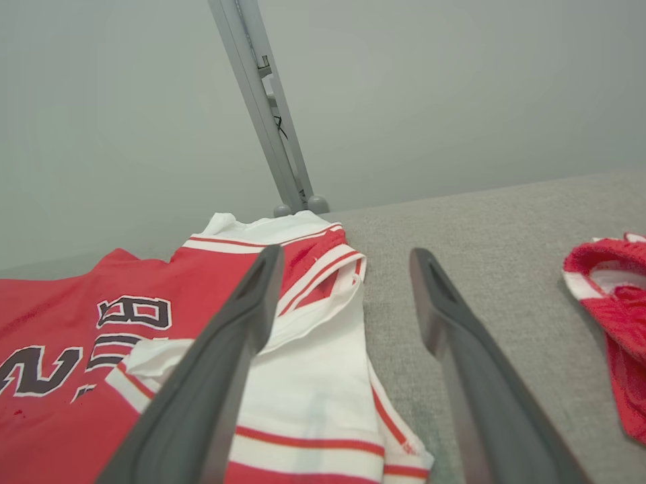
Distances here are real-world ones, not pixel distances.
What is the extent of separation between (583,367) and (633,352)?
1.03 inches

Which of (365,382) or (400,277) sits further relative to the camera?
(400,277)

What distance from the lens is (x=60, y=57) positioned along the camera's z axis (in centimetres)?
57.9

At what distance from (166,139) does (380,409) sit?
2.086 ft

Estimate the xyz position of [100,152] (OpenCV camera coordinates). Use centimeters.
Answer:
(-43.1, -17.5, 66.9)

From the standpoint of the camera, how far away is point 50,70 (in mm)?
594

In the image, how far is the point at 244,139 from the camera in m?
0.615

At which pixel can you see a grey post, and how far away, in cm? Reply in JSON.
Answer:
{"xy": [264, 107], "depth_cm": 58.5}

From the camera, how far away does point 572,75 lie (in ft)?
1.579

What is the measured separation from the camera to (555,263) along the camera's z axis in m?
0.205

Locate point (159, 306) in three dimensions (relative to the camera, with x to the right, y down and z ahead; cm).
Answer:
(-12.0, 4.8, 25.5)

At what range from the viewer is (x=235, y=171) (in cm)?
65.1

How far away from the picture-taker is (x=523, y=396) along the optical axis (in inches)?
2.32

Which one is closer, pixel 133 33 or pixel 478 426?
pixel 478 426

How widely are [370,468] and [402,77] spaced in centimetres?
54.9

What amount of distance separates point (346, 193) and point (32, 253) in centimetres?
81.4

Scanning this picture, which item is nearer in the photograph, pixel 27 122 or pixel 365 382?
pixel 365 382

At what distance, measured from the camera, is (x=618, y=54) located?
17.82 inches
